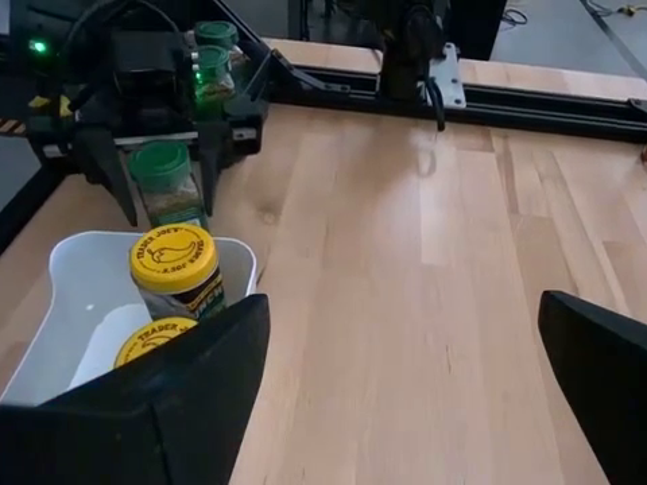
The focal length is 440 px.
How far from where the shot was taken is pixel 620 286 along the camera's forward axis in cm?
39.0

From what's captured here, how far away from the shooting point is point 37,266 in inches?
15.66

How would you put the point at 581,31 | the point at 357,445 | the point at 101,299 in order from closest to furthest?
1. the point at 357,445
2. the point at 101,299
3. the point at 581,31

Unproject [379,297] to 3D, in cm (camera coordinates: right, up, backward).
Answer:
(4.9, -4.8, -38.1)

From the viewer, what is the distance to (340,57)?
688mm

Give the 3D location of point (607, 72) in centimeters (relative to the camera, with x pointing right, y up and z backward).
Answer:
(168.9, 101.6, -246.5)

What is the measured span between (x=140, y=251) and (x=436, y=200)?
30.9 centimetres

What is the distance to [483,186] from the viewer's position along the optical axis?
0.483 m

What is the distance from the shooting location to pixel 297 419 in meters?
0.311

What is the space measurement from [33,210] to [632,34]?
371.9cm

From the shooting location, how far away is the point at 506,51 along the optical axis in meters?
2.598

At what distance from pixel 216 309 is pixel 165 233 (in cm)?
5.8

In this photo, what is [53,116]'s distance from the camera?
13.48 inches

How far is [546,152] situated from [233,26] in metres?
0.399

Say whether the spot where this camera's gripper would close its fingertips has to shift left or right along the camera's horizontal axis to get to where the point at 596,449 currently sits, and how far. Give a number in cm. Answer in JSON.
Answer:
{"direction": "right", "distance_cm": 3.5}

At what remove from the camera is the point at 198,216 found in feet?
1.163

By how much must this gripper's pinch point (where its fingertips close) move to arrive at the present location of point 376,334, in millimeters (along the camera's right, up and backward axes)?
(25, -57, -248)

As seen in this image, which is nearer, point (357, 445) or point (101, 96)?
point (357, 445)

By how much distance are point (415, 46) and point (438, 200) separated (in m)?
0.184

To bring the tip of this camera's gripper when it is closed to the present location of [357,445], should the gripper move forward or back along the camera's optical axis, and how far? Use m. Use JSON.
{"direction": "forward", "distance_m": 0.190}

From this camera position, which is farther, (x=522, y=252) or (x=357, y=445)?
(x=522, y=252)

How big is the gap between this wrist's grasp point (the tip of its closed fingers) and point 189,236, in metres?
0.193

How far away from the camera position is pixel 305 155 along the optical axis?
1.679 ft

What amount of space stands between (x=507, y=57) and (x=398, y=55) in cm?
242.2

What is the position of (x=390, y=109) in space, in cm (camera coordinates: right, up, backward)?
(8.8, 17.3, -56.7)

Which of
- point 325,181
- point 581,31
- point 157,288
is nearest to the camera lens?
point 157,288
